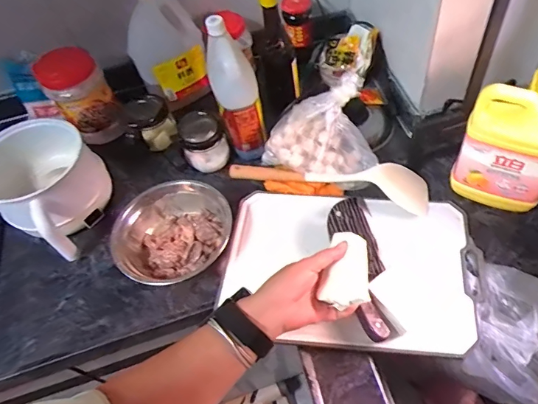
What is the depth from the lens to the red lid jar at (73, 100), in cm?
72.5
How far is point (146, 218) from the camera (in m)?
0.62
